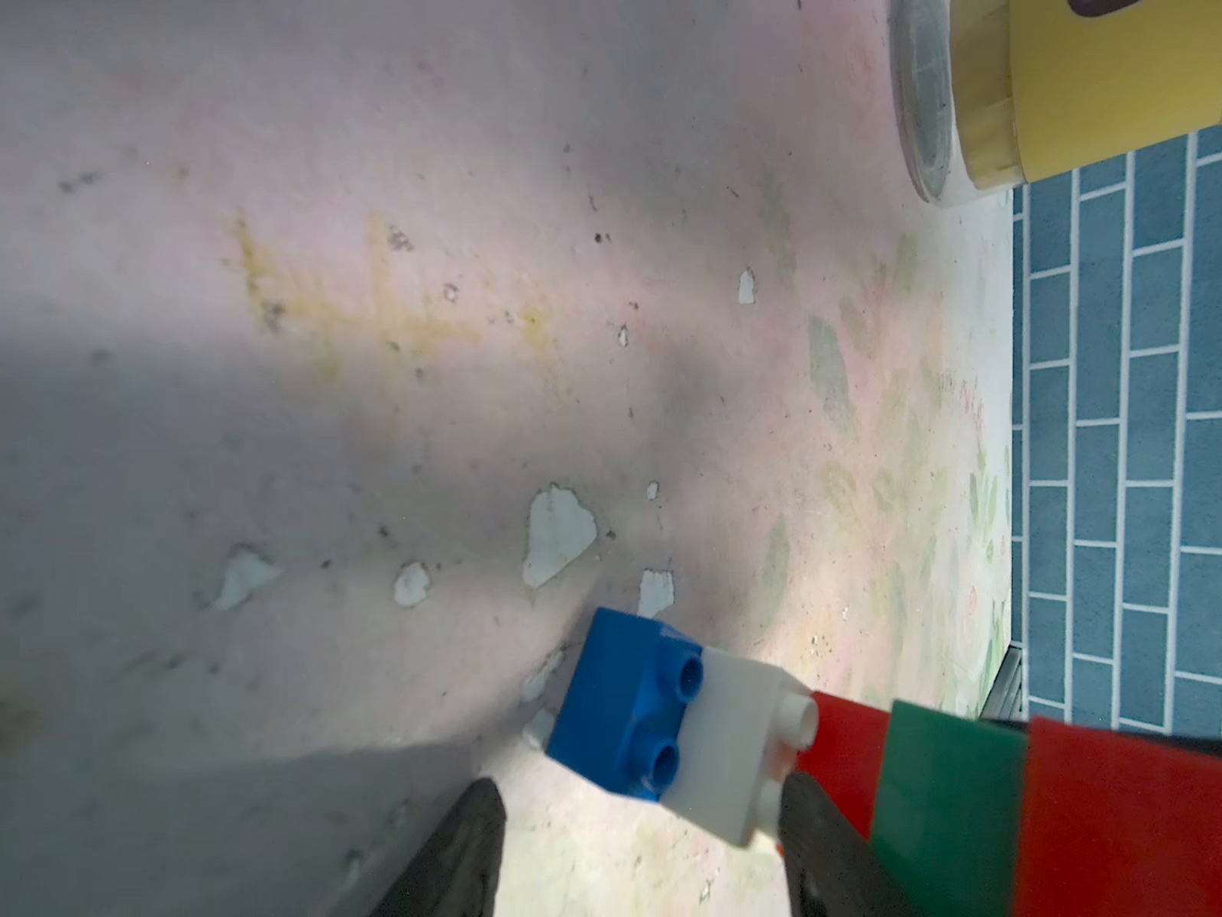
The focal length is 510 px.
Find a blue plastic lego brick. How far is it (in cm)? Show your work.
Position in the image: (636, 676)
Edges: (571, 683), (680, 723)
Size in the image = sqrt((680 - 571)^2 + (723 - 683)^2) = 116 px
Physical size: about 2.4 cm
Depth = focal length * physical size / size in the image = 510 * 2.4 / 116 = 10.6 cm
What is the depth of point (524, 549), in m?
0.100
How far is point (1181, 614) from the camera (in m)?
0.539
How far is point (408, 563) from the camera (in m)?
0.084
